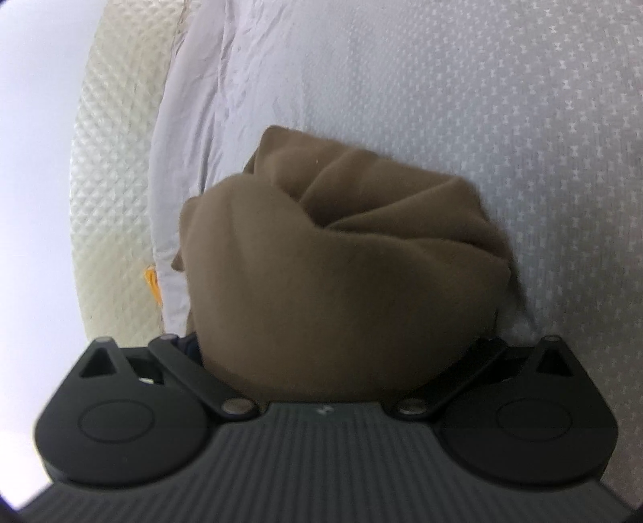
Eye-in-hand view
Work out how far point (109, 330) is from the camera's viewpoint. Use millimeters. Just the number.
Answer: 979
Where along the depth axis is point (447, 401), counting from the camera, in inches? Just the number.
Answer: 2.4
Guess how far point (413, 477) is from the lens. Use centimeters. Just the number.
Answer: 4.0
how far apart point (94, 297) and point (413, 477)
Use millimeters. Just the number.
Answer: 1306
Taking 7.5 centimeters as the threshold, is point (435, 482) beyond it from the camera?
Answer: No
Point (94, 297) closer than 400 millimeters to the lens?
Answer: No
